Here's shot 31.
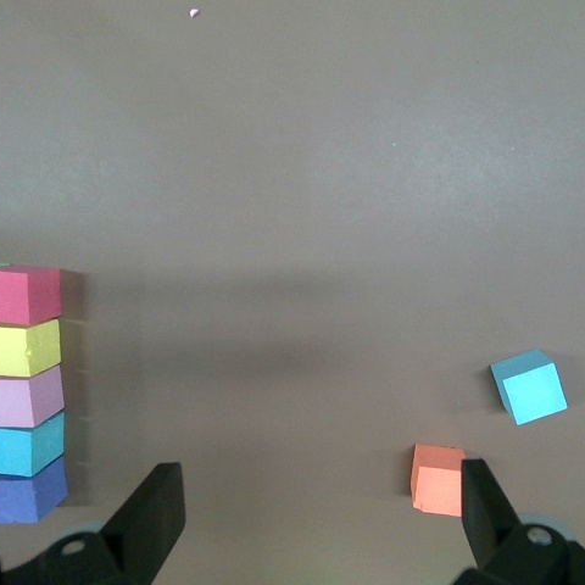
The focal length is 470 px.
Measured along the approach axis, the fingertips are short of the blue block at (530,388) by 14 inches.
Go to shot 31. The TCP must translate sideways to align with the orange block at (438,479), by 4 inches to the right.
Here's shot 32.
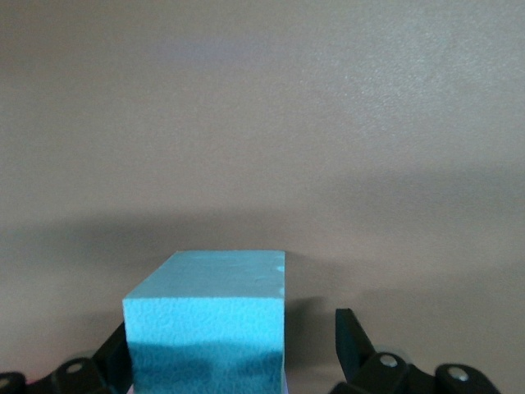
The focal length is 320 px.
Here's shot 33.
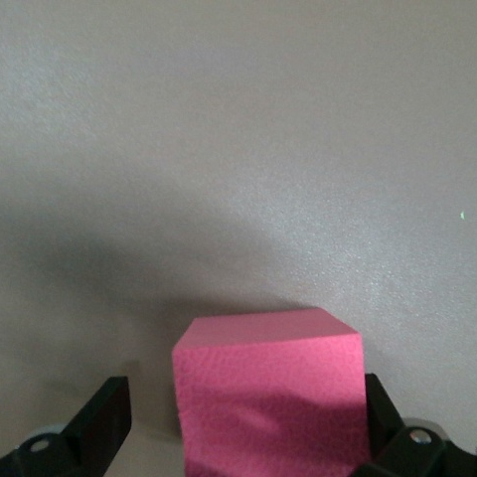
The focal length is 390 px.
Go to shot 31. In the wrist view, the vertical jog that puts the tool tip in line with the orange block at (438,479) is 8 inches down.
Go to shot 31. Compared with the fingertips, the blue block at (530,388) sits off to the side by 8 inches to the right.
